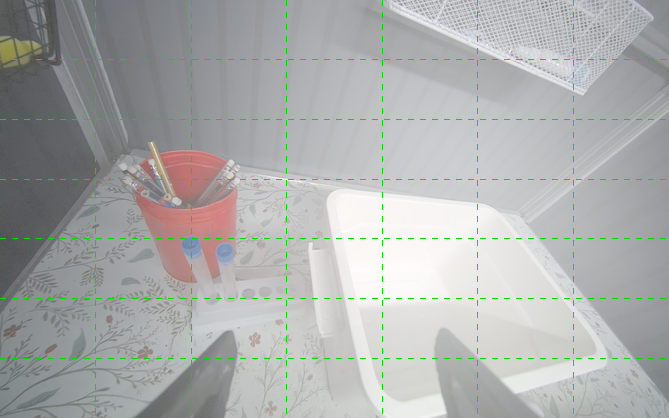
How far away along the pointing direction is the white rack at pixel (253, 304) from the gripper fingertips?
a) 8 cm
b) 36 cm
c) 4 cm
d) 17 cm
d
